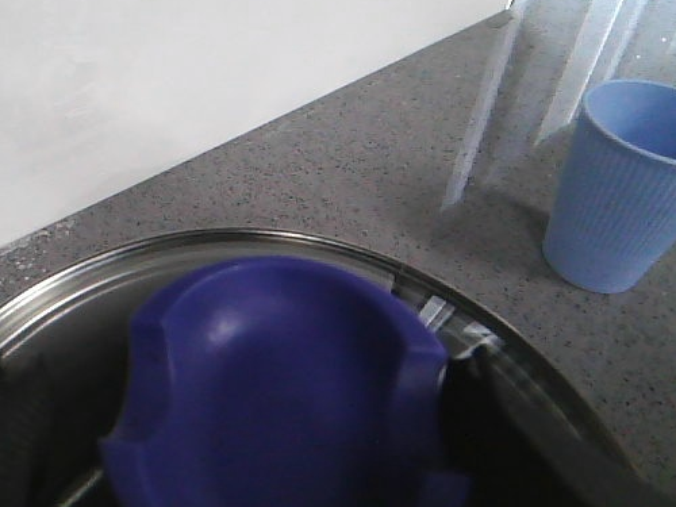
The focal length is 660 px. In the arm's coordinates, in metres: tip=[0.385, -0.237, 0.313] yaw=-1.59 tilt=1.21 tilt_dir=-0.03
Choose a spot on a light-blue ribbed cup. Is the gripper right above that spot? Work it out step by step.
Light-blue ribbed cup: at (617, 212)
Going straight down, the gripper lands at: (246, 406)
Offset right in the picture ≈ 0.205 m
Offset up in the picture ≈ 0.204 m
Picture right, in the arm's axes = (cos(yaw), sin(yaw)) = (cos(-1.59), sin(-1.59)) = (-0.019, -1.000)
Picture up, in the arm's axes = (-sin(yaw), cos(yaw)) = (1.000, -0.019)
Move = offset right × picture right + offset up × picture up = 0.205 × (-0.019, -1.000) + 0.204 × (1.000, -0.019) = (0.200, -0.209) m
Goal = tip + move = (0.385, -0.237) + (0.200, -0.209) = (0.585, -0.446) m
Length of the move = √(0.200² + (-0.209)²) = 0.289 m
Lined up (within 0.02 m)? 0.289 ≥ 0.02, so no
